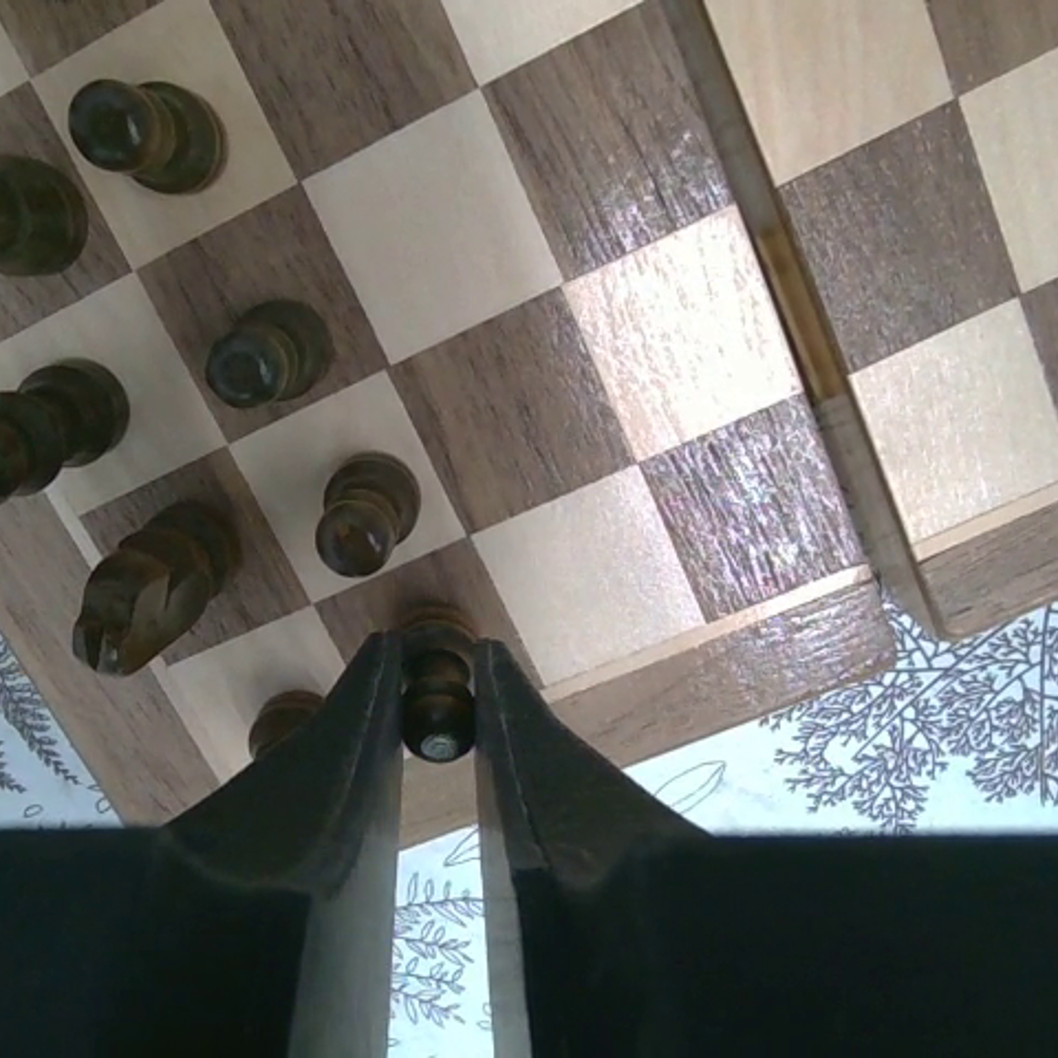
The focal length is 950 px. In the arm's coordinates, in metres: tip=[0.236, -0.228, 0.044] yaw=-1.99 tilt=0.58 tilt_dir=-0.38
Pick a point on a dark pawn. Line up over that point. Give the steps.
Dark pawn: at (439, 702)
Going straight down, the gripper lands at: (444, 657)
Offset right in the picture ≈ 0.000 m
Offset up in the picture ≈ 0.002 m
Picture right, in the arm's axes = (cos(yaw), sin(yaw)) = (cos(-1.99), sin(-1.99)) = (-0.407, -0.913)
Picture up, in the arm's axes = (-sin(yaw), cos(yaw)) = (0.913, -0.407)
Move = offset right · picture right + offset up · picture up = 0.000 · (-0.407, -0.913) + 0.002 · (0.913, -0.407) = (0.002, -0.001) m
New position = tip + move = (0.236, -0.228) + (0.002, -0.001) = (0.238, -0.229) m
Length of the move = √(0.002² + (-0.001)²) = 0.002 m
Lined up already (within 0.02 m)? 0.002 < 0.02, so yes
